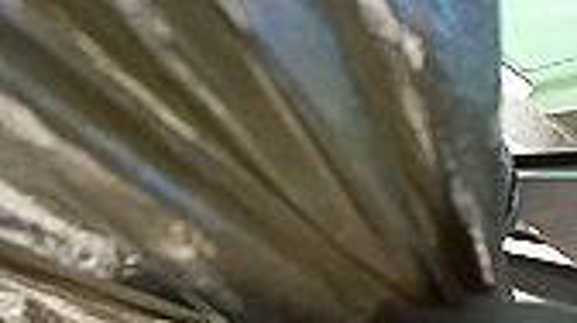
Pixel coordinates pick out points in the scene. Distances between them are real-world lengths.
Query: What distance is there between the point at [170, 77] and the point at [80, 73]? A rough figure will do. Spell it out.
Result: twenty-three millimetres
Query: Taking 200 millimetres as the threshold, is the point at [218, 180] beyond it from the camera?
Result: no
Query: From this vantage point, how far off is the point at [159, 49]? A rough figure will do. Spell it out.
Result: eighty-eight millimetres
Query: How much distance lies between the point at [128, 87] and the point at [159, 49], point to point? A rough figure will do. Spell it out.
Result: fourteen millimetres
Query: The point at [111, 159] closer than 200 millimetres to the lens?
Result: yes
